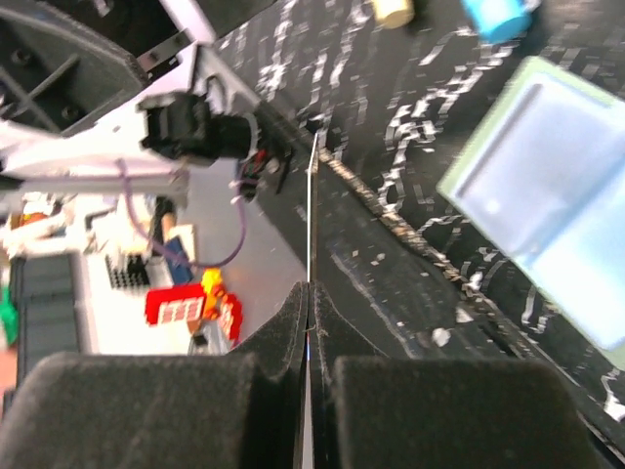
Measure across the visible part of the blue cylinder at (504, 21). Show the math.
True size ≈ 3.2 cm
Opposite edges: (474, 21), (530, 21)
Size in the image = 530 − 474 = 56 px
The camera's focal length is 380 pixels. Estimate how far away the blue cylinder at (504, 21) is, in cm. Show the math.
Distance = focal length × true size / size in the image = 380 × 3.2 / 56 = 21.7 cm
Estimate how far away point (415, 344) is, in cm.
33.1
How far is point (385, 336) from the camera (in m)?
0.36
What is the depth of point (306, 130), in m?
0.45
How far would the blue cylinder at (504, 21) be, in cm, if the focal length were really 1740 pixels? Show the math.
Distance = focal length × true size / size in the image = 1740 × 3.2 / 56 = 99.4 cm
